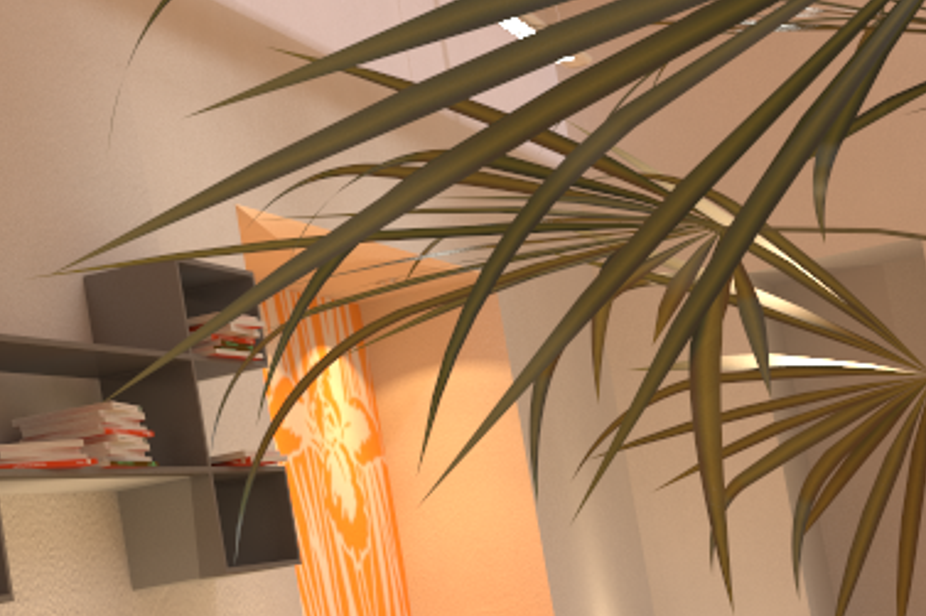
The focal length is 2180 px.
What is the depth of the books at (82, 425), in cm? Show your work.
Edges: (14, 424), (144, 420)
Physical size: about 29.1 cm
Size in pixels = sqrt((144 - 14)^2 + (424 - 420)^2) = 130 px
Distance = focal length * physical size / size in pixels = 2180 * 29.1 / 130 = 488.0 cm
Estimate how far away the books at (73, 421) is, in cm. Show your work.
Edges: (14, 425), (143, 414)
Physical size: about 29.2 cm
Size in pixels = sqrt((143 - 14)^2 + (425 - 414)^2) = 129 px
Distance = focal length * physical size / size in pixels = 2180 * 29.2 / 129 = 493.5 cm
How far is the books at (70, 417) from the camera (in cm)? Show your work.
Edges: (13, 422), (144, 412)
Physical size: about 29.6 cm
Size in pixels = sqrt((144 - 13)^2 + (422 - 412)^2) = 131 px
Distance = focal length * physical size / size in pixels = 2180 * 29.6 / 131 = 492.6 cm
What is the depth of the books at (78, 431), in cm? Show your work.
Edges: (21, 431), (148, 428)
Physical size: about 28.7 cm
Size in pixels = sqrt((148 - 21)^2 + (431 - 428)^2) = 127 px
Distance = focal length * physical size / size in pixels = 2180 * 28.7 / 127 = 492.6 cm
